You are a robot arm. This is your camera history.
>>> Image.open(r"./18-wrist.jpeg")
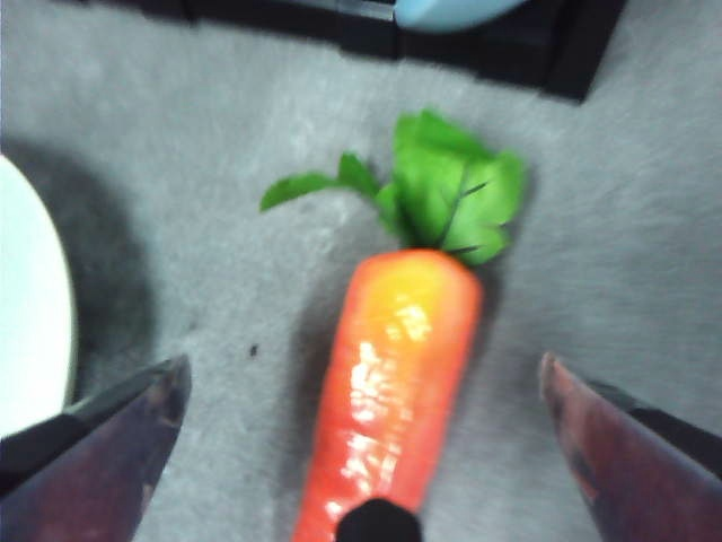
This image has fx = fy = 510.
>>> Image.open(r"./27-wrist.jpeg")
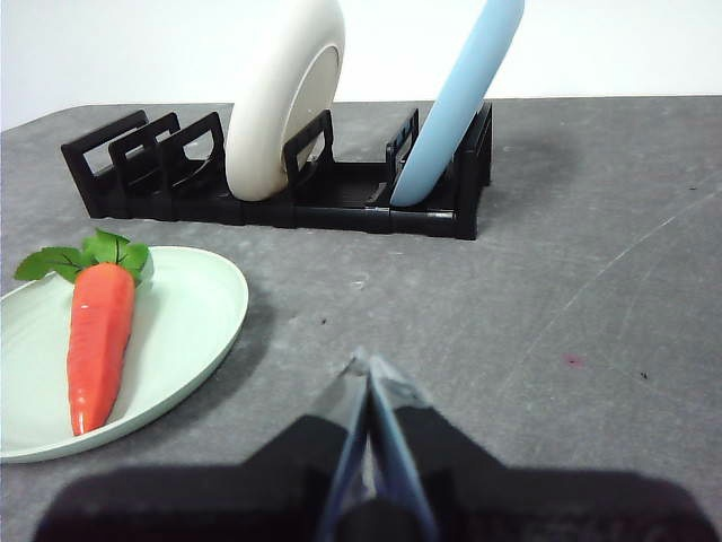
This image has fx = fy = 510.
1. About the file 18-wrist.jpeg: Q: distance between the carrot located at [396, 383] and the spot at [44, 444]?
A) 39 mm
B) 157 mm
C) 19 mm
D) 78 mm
D)
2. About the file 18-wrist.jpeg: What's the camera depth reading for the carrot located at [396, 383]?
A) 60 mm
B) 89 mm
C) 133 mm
C)
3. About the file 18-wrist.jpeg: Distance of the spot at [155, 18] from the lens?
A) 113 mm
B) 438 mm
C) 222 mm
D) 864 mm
C)
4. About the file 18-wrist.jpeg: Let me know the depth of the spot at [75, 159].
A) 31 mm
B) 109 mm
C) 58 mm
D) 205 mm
D)
